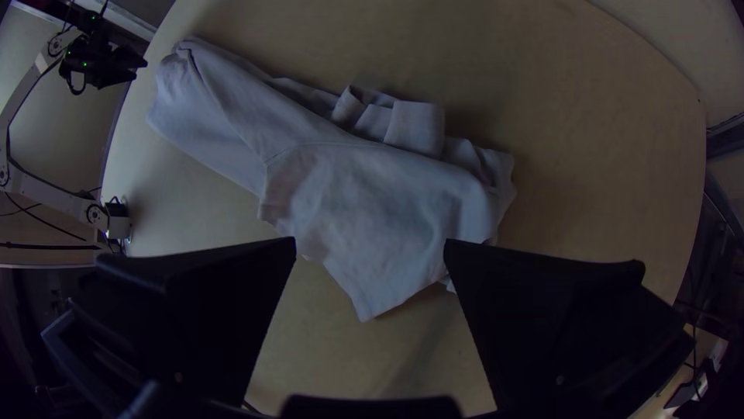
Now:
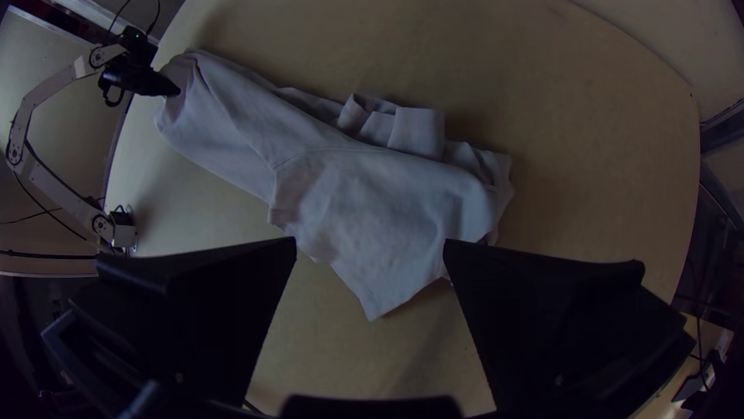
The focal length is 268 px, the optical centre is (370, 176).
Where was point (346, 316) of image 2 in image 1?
[338, 315]
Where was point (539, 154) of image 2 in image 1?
[543, 154]
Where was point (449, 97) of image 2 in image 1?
[451, 91]
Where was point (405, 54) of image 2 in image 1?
[405, 45]
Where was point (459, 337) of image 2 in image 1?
[453, 341]
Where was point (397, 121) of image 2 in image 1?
[394, 115]
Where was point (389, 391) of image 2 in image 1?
[381, 392]
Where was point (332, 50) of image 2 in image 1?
[329, 39]
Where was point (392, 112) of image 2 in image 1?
[390, 105]
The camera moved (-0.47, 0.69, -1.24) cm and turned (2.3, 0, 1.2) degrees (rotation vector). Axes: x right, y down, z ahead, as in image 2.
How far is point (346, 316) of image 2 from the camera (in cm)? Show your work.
Same point in image 1: (338, 315)
Lens distortion: too large to triangulate
Depth by eye ~ 26.2 cm
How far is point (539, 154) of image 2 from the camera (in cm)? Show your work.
Same point in image 1: (543, 154)
Lens distortion: too large to triangulate
Depth by eye ~ 23.2 cm
